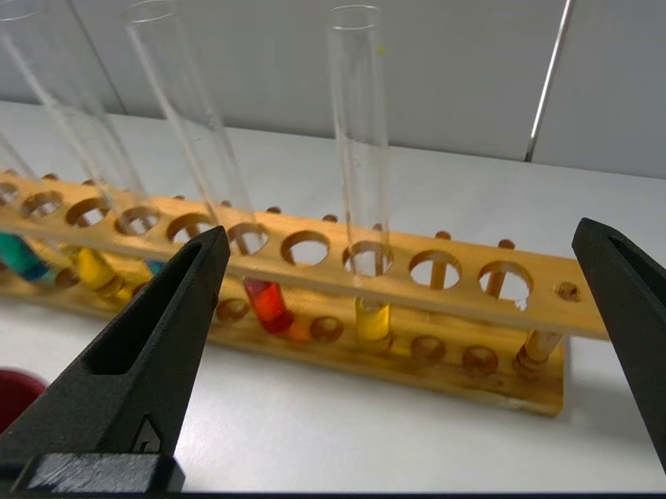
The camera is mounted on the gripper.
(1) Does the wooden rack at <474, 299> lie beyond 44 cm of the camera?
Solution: No
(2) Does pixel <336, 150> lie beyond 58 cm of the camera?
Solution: No
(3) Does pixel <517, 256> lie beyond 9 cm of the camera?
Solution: Yes
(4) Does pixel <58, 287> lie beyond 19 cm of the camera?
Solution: Yes
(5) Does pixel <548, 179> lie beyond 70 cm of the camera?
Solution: No
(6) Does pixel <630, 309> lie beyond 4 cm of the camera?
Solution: Yes
